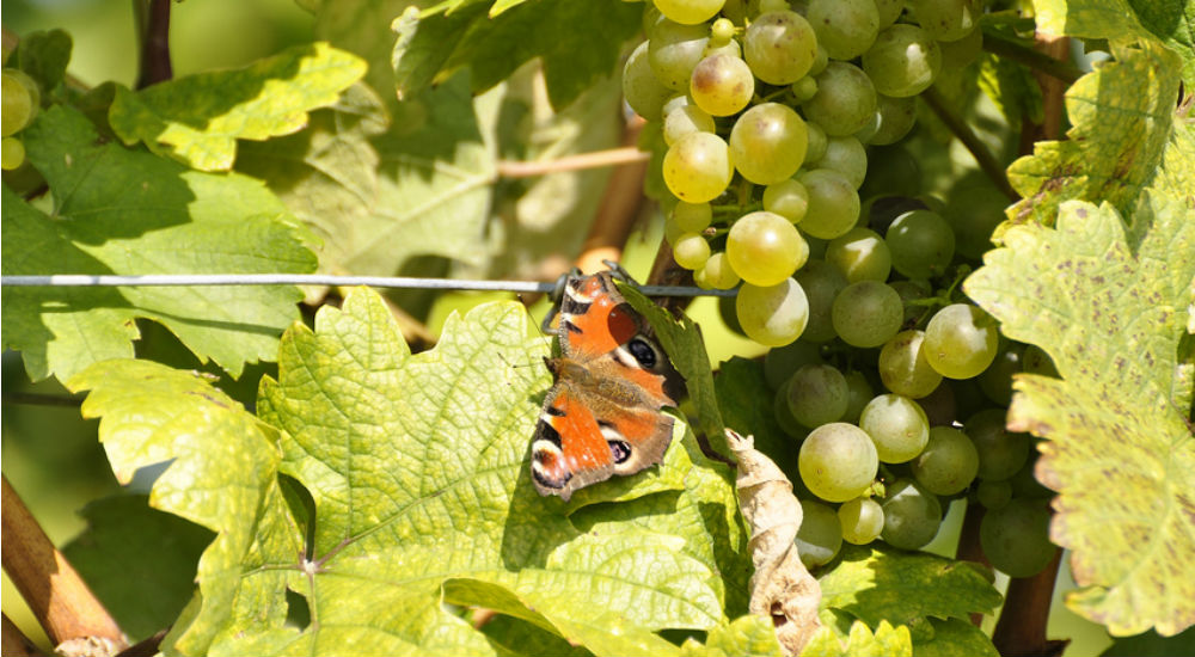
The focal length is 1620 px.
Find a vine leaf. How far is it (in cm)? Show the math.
Position in the image: (233, 105)
Endpoints: (118, 134), (365, 67)
Apparent span = √((365 - 118)² + (134 - 67)²) = 256 px
Real span ≈ 6.4 cm
Distance = focal length · real span / apparent span = 1620 · 6.4 / 256 = 40.5 cm
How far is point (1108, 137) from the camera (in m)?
0.323
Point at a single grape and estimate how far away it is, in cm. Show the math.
Position in the image: (765, 249)
Endpoints: (727, 237), (804, 261)
Apparent span = √((804 - 727)² + (261 - 237)²) = 81 px
Real span ≈ 1.6 cm
Distance = focal length · real span / apparent span = 1620 · 1.6 / 81 = 32.0 cm
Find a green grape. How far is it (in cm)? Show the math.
Position in the image: (768, 143)
Endpoints: (754, 182), (782, 105)
Apparent span = √((782 - 754)² + (182 - 105)²) = 82 px
Real span ≈ 1.6 cm
Distance = focal length · real span / apparent span = 1620 · 1.6 / 82 = 31.6 cm
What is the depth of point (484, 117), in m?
0.533
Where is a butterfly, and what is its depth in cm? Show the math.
Position in the image: (602, 393)
Endpoints: (588, 484), (614, 274)
Apparent span = √((614 - 588)² + (484 - 274)²) = 212 px
Real span ≈ 4.5 cm
Distance = focal length · real span / apparent span = 1620 · 4.5 / 212 = 34.4 cm
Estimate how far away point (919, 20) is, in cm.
34.8
